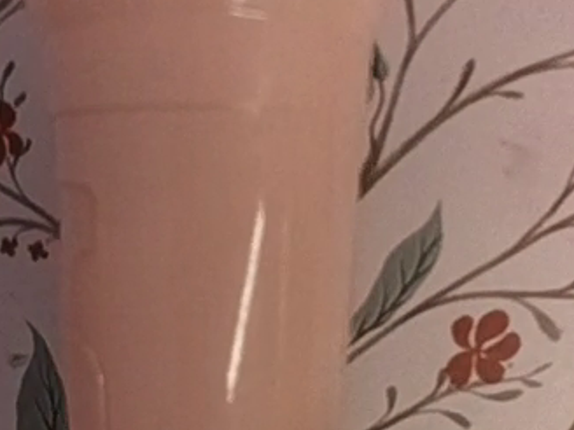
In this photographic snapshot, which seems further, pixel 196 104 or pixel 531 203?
pixel 531 203

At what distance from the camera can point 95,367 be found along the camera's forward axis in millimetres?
58

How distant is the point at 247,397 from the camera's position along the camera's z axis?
6.0 centimetres

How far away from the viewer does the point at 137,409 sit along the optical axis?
5.8 centimetres

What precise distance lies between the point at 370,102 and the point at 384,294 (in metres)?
0.036

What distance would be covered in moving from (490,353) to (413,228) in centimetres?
3.0

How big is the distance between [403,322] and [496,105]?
45 mm

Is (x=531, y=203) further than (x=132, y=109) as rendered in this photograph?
Yes

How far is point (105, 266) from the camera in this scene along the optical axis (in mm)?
55

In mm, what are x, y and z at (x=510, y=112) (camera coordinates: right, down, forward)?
(44, -20, 110)

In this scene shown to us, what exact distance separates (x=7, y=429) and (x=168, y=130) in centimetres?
9.6

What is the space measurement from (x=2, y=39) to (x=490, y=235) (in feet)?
0.349

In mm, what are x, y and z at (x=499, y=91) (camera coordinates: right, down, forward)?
(42, -24, 110)

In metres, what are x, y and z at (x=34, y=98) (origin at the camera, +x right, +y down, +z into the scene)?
(-0.051, -0.024, 0.112)

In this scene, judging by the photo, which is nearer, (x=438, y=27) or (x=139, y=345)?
(x=139, y=345)

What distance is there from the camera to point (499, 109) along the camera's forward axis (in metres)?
0.110

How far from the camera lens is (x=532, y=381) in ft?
0.365

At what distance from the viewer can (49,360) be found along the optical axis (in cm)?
11.4

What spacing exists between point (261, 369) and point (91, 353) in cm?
1.8

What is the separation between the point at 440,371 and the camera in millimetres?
112

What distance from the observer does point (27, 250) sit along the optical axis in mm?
113
